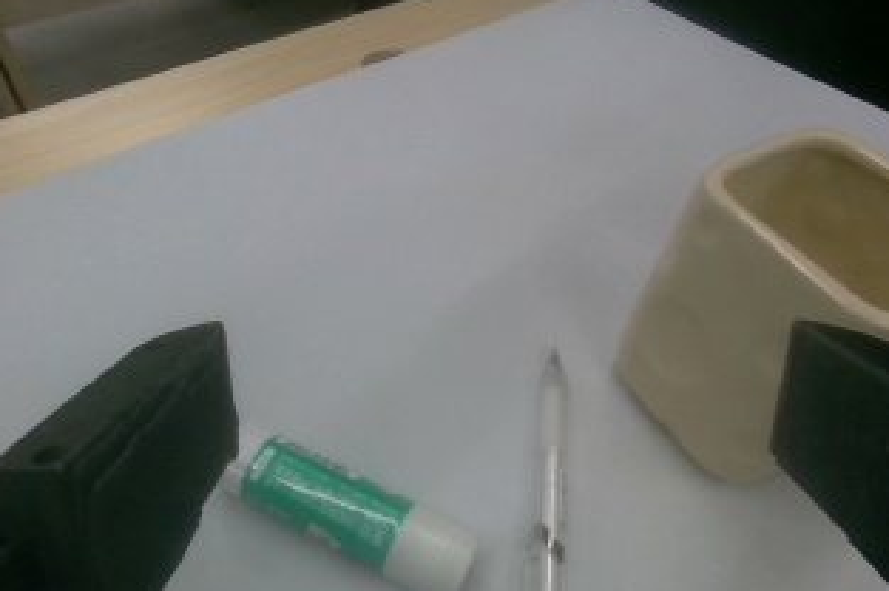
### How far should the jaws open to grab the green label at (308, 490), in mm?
Somewhere near 24mm.

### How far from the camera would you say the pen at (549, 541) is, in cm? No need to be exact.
Estimated at 22cm.

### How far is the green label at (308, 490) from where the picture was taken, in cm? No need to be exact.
It's about 21cm away.

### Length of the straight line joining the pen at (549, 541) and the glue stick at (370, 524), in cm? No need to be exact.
Straight line: 7cm.

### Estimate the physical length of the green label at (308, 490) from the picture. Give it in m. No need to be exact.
I make the green label at (308, 490) about 0.05m.

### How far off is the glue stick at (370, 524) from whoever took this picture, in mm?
About 201mm from the camera.

